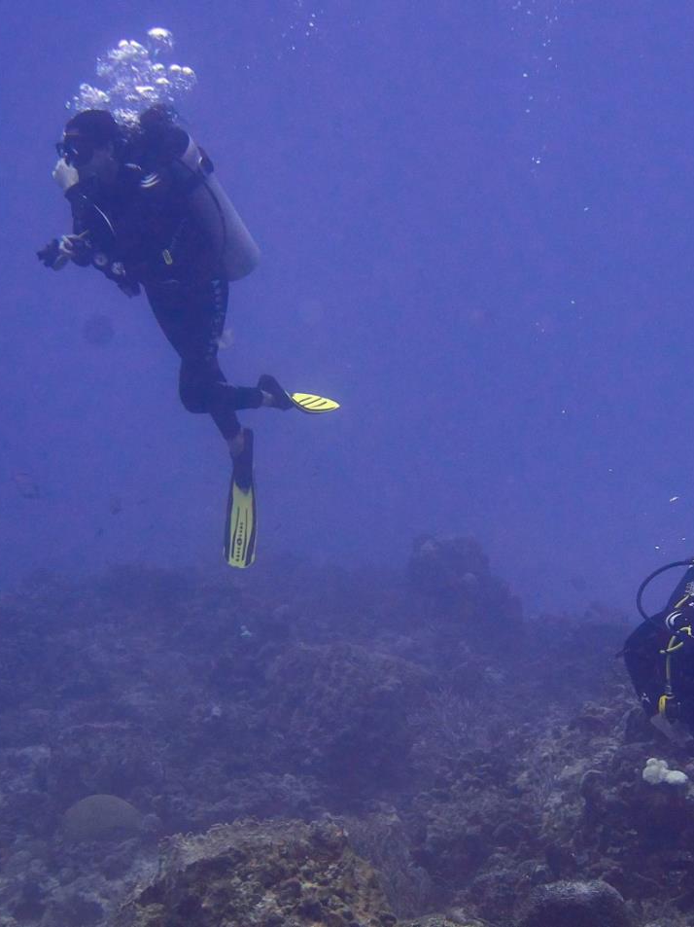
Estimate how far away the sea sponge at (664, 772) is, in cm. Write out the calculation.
Opposite edges: (641, 773), (688, 777)
Real span ≈ 38.7 cm
Apparent span = sqrt((688 - 641)^2 + (777 - 773)^2) = 47 px
Focal length ≈ 690 px
Distance from the camera = focal length * real span / apparent span = 690 * 38.7 / 47 = 568.1 cm
